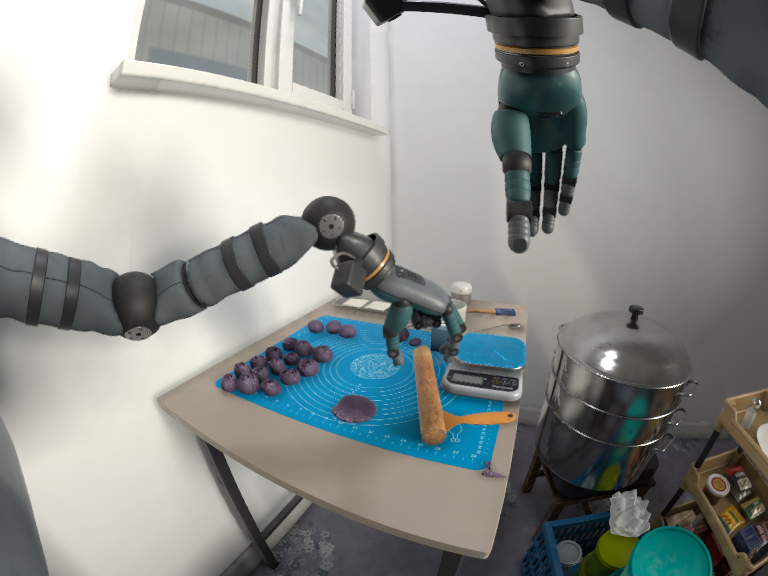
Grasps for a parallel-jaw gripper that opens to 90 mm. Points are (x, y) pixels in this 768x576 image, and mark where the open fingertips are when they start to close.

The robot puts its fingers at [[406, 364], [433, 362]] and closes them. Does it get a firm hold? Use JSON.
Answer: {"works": false, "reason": "off_balance"}

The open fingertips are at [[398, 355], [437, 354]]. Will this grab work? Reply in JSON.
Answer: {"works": false, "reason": "slips"}

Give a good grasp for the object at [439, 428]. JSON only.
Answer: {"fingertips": [[409, 392], [441, 392]]}

